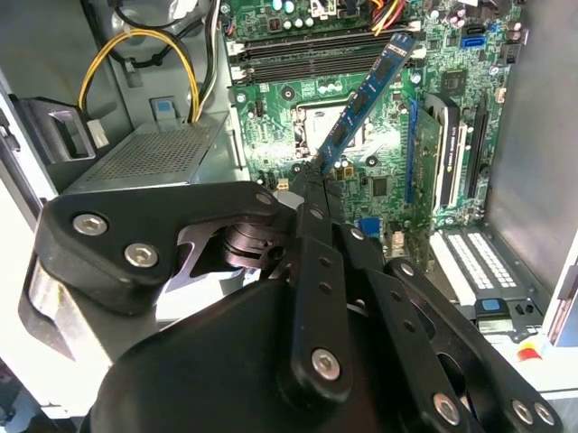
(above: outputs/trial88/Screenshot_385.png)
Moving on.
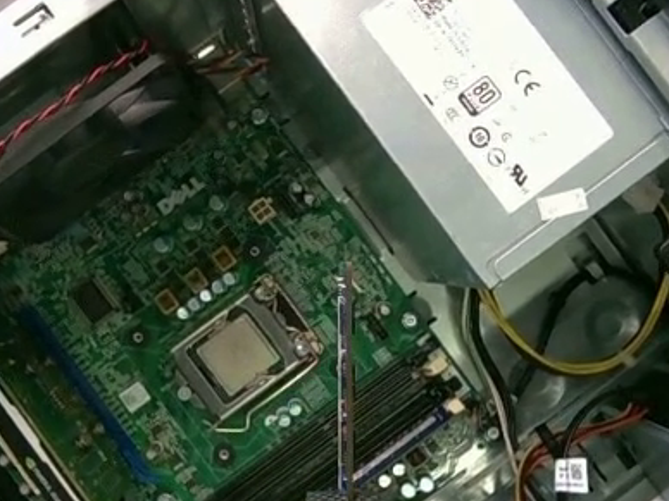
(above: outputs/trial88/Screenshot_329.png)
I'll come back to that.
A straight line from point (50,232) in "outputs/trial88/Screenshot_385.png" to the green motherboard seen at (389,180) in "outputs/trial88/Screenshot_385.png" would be 33.6 cm long.
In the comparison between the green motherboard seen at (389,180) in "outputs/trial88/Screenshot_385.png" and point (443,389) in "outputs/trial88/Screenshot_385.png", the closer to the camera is point (443,389) in "outputs/trial88/Screenshot_385.png".
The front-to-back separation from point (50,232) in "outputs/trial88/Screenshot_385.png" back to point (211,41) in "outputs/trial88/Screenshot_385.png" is 22.9 cm.
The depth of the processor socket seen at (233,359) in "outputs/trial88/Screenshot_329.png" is 34.6 cm.
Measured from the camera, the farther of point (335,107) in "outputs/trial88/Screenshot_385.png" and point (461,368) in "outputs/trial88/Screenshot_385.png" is point (335,107) in "outputs/trial88/Screenshot_385.png".
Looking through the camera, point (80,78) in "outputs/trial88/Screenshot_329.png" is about 21.2 cm away.
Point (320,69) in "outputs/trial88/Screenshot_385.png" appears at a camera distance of 30.8 cm.
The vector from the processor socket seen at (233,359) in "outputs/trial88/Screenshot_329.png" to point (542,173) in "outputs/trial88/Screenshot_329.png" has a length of 19.1 cm.
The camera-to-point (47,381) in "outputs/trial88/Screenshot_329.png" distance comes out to 31.0 cm.
